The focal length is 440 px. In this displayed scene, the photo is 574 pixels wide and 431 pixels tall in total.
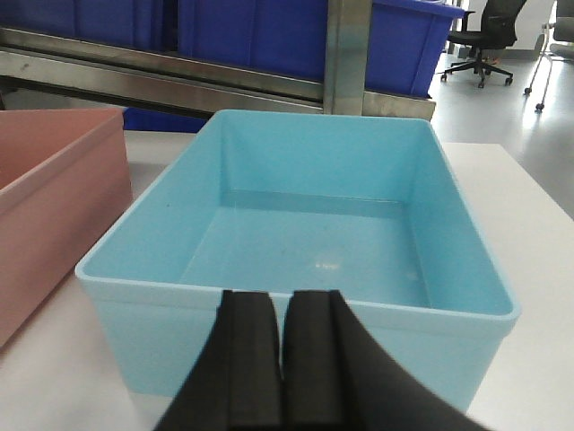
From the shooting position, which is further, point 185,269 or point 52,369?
point 185,269

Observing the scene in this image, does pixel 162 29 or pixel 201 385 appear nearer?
pixel 201 385

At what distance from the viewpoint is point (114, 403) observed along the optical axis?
298 millimetres

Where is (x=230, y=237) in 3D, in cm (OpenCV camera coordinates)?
(-5.9, 3.8, 46.6)

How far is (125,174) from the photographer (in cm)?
48.6

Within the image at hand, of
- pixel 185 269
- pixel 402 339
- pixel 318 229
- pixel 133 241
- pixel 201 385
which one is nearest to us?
pixel 201 385

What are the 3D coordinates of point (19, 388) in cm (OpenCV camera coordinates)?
(-18.5, 12.9, 30.8)

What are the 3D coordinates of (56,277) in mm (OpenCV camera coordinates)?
(-195, 65, 379)

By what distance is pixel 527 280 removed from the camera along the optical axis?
42.4 cm

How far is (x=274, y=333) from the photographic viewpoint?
0.092 metres

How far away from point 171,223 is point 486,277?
24.4cm

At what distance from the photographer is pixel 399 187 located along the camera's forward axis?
529 millimetres

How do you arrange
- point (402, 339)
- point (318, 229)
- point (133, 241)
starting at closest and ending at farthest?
point (402, 339) < point (133, 241) < point (318, 229)

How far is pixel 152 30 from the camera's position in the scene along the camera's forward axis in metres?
0.734

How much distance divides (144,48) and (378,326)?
65.5 centimetres

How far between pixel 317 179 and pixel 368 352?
0.458 metres

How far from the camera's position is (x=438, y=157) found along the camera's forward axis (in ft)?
1.362

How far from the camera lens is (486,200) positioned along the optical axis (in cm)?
56.3

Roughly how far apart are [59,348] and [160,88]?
0.483 m

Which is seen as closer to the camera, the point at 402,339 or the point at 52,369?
the point at 402,339

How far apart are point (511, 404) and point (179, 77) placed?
637 millimetres

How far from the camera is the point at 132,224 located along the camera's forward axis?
0.304 m

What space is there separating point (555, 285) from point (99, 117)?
484 mm
